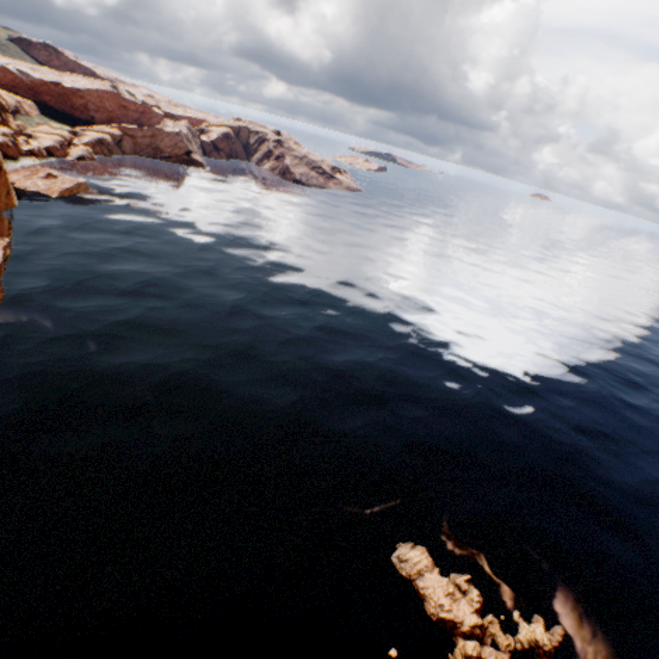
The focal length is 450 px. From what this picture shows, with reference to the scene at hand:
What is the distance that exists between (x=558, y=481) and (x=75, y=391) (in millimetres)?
37709

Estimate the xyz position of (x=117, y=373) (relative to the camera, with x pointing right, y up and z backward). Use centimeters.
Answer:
(-1649, -350, -3468)

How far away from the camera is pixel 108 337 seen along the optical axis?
39.1 meters

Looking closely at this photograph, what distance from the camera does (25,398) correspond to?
1179 inches

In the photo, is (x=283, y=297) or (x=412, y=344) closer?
(x=412, y=344)

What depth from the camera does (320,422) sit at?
35.1m

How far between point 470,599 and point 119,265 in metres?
49.2

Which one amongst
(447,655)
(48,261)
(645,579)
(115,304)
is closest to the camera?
(447,655)

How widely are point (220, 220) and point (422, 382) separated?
51296 mm

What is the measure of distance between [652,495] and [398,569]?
1029 inches

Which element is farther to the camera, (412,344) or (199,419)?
(412,344)

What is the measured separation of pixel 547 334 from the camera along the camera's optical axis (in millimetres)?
67292

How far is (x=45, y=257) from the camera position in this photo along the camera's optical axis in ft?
166

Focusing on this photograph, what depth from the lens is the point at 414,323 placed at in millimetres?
58713

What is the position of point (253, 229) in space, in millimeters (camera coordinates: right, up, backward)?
(-13404, 17363, -80616)

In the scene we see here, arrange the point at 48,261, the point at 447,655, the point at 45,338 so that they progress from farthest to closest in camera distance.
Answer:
the point at 48,261 → the point at 45,338 → the point at 447,655

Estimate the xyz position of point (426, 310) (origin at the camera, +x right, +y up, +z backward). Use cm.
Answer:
(1387, 254, -6427)

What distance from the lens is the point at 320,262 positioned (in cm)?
7235

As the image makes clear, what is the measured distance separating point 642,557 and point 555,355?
3405 centimetres

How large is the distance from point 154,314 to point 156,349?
679cm

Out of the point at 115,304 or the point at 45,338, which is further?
the point at 115,304

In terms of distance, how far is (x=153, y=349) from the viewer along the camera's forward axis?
38958 millimetres

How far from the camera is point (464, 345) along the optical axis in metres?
56.0
